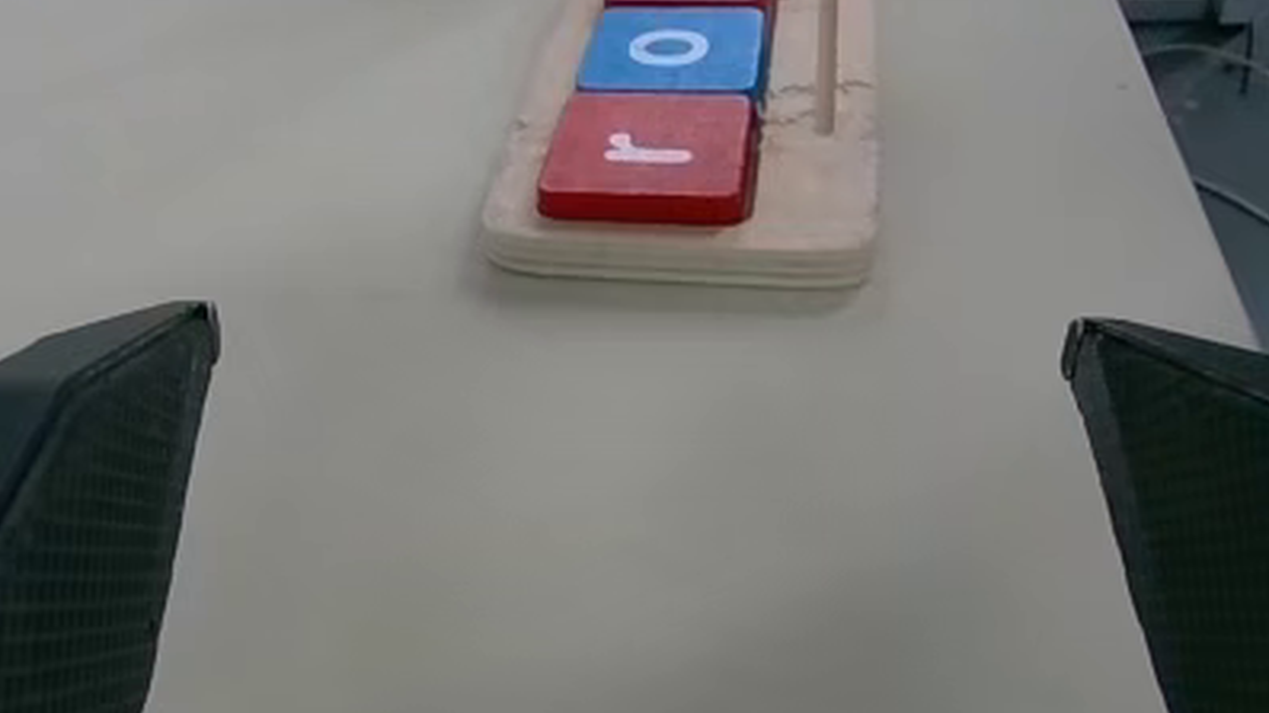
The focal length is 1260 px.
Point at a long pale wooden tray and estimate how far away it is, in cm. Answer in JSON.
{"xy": [813, 228], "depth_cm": 18.4}
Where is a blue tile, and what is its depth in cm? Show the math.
Location: (650, 46)
Opposite edges: (590, 46), (766, 53)
Size in the image = √((766 − 590)² + (53 − 46)²) = 176 px
Actual size ≈ 3.1 cm
Distance from the camera = focal length × actual size / size in the image = 1260 × 3.1 / 176 = 22.2 cm
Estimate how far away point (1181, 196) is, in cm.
19.3
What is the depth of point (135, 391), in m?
0.084
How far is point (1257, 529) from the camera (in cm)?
7.5
